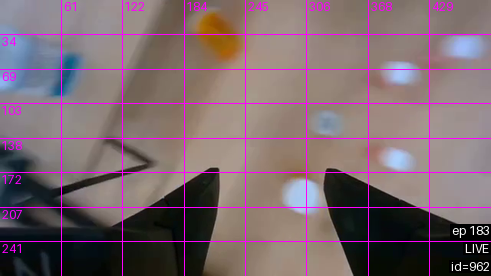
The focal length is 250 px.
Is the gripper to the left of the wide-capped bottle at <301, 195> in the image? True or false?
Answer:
true
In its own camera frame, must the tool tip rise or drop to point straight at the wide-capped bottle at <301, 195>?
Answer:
down
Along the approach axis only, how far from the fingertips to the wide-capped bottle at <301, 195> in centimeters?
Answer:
approximately 17.4cm
